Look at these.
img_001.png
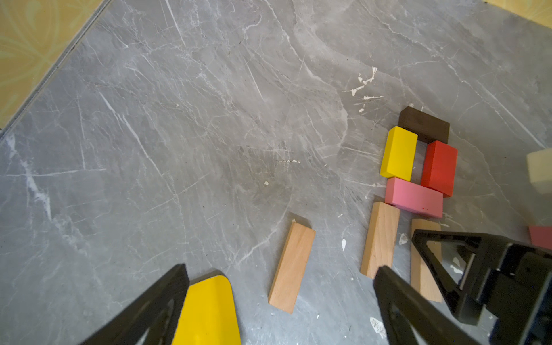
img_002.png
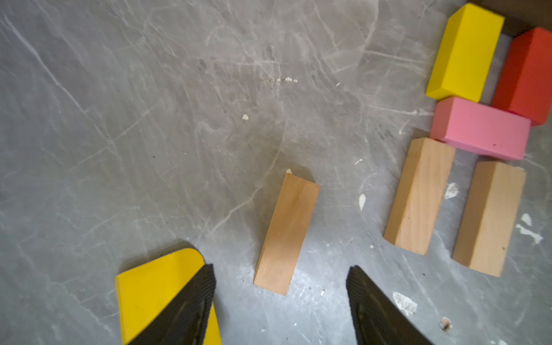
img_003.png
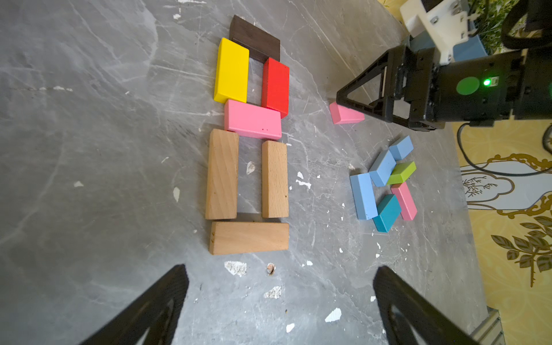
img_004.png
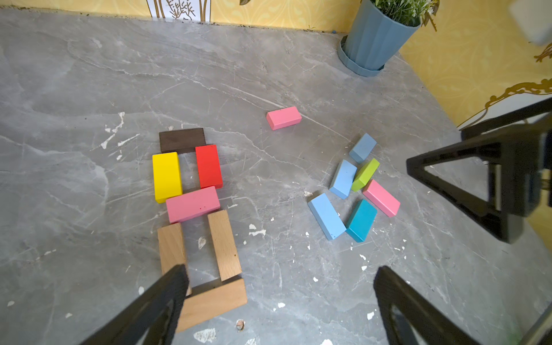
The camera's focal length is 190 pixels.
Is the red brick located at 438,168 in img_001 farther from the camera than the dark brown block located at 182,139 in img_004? No
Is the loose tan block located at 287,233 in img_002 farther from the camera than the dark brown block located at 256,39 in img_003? No
